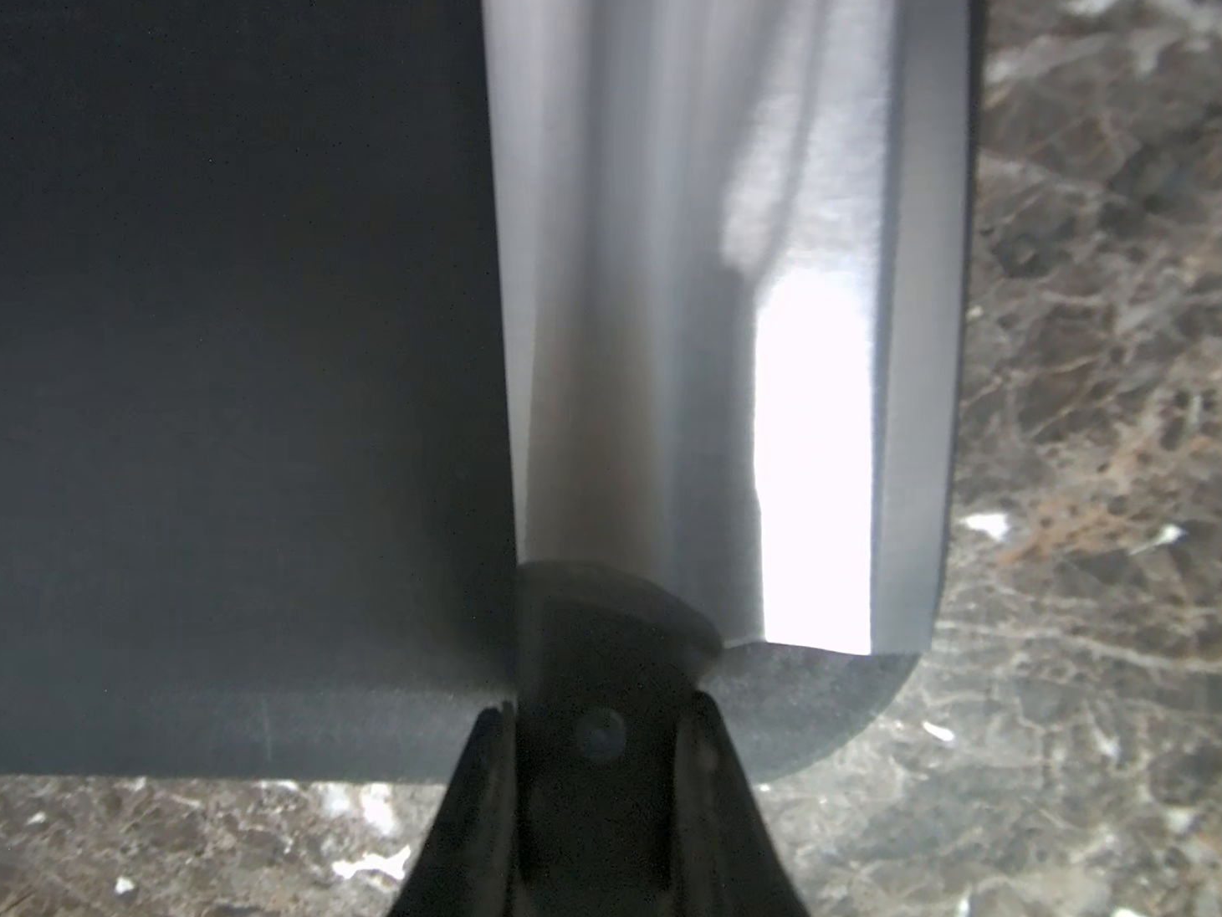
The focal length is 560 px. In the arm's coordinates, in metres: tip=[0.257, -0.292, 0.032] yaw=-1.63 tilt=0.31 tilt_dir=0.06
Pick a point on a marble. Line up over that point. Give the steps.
Marble: pixel (1122, 760)
Going straight down, the gripper lands at: (575, 735)
Offset right in the picture ~ 0.107 m
Offset up in the picture ~ -0.017 m
Picture right, in the arm's axes = (cos(yaw), sin(yaw)) = (cos(-1.63), sin(-1.63)) = (-0.059, -0.998)
Picture up, in the arm's axes = (-sin(yaw), cos(yaw)) = (0.998, -0.059)
Move = offset right * picture right + offset up * picture up = 0.107 * (-0.059, -0.998) + (-0.017) * (0.998, -0.059) = (-0.023, -0.106) m
Goal = tip + move = (0.257, -0.292) + (-0.023, -0.106) = (0.234, -0.398) m
Distance to move = sqrt((-0.023)**2 + (-0.106)**2) = 0.108 m
Lined up before the move (within 0.02 m)? 0.108 >= 0.02, so no
